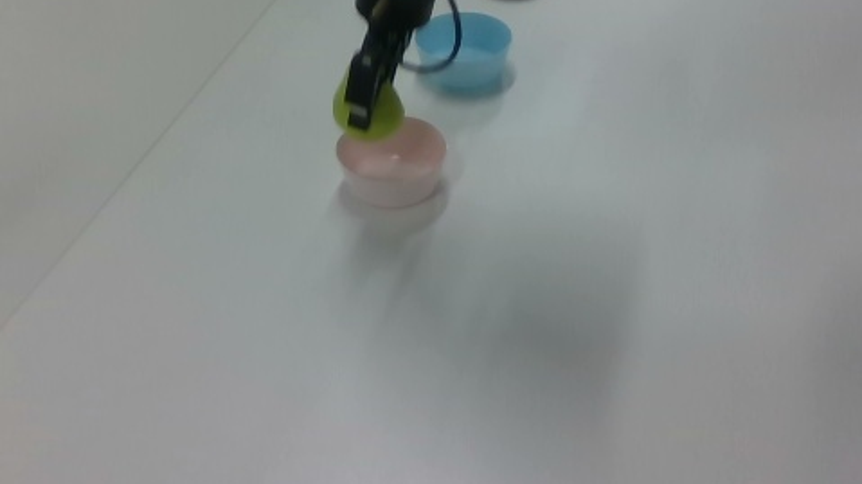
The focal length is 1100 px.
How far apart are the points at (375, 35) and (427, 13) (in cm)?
5.3
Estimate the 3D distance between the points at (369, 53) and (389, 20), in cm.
3.7
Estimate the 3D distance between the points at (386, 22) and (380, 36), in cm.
1.7
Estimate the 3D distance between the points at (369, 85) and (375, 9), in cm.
7.0
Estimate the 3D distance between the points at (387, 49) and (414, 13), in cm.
4.8
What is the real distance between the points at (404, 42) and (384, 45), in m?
0.051
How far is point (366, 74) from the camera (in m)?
1.019
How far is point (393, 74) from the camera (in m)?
1.135
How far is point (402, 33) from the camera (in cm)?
102.3
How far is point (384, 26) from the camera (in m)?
1.018
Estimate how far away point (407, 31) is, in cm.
102.3
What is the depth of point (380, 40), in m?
1.028
